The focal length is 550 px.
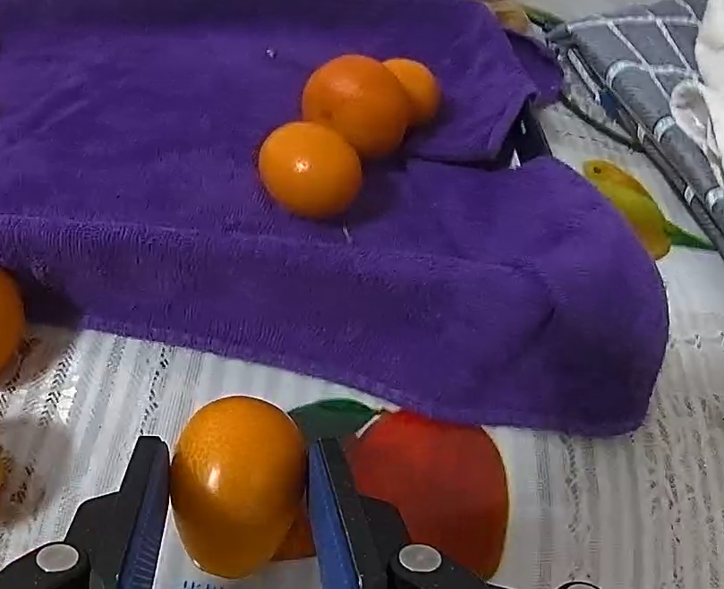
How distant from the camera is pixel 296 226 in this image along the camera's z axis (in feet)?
0.607

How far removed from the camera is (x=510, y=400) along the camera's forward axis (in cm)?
14.9

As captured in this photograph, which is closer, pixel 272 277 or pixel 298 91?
pixel 272 277

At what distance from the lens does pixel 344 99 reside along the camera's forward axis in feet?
0.620

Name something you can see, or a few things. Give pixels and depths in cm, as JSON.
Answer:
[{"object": "purple towel", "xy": [137, 171], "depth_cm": 19.8}]

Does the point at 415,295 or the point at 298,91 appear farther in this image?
the point at 298,91

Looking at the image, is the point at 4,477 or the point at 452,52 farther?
the point at 452,52

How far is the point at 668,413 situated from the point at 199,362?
0.153 m

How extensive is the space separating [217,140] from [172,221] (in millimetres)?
50

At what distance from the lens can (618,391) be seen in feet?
0.491

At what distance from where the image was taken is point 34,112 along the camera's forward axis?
0.720ft

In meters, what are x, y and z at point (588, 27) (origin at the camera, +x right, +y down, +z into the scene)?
(0.136, -0.148, 0.268)

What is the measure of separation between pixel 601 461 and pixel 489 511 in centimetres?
4.1

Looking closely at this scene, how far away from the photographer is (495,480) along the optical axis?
14.2cm

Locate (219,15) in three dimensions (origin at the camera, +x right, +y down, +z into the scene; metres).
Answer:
(-0.072, -0.156, 0.270)

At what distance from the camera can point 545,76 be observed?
0.276 meters

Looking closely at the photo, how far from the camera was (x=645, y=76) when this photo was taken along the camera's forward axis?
24.4 centimetres

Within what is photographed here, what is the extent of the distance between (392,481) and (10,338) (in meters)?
0.114
